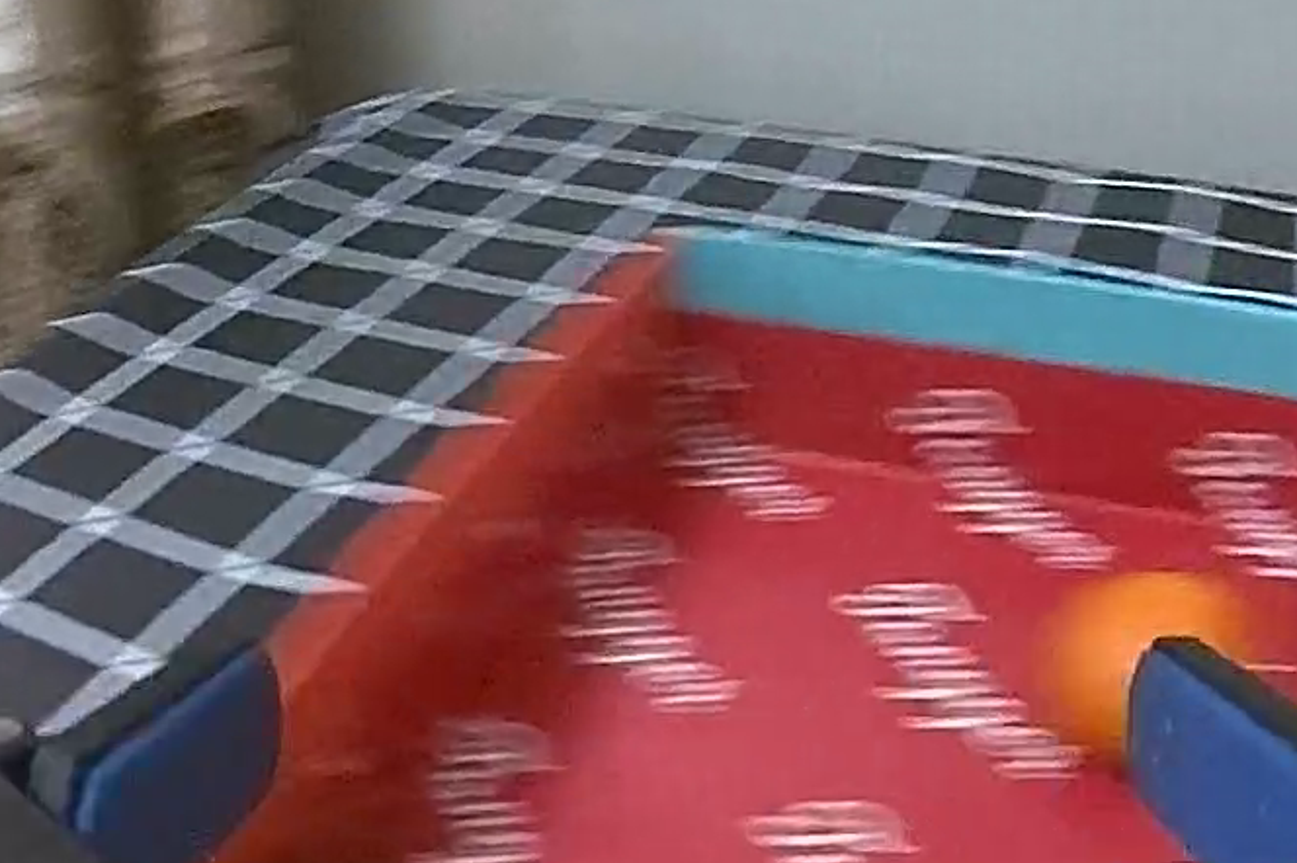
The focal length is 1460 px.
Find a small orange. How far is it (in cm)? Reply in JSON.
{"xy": [1110, 604], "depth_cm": 26.4}
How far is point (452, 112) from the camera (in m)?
0.619
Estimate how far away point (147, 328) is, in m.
0.439
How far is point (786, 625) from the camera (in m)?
0.308
